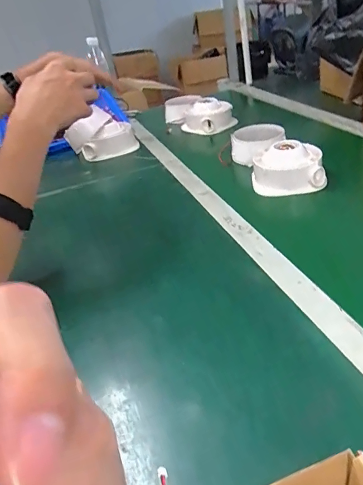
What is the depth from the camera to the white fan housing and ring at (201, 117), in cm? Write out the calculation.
Opposite edges: (164, 113), (237, 120)
Real size across the view: about 19.7 cm
Apparent size = sqrt((237 - 164)^2 + (120 - 113)^2) = 73 px
Focal length: about 410 px
Distance from the camera = focal length * real size / apparent size = 410 * 19.7 / 73 = 110.6 cm
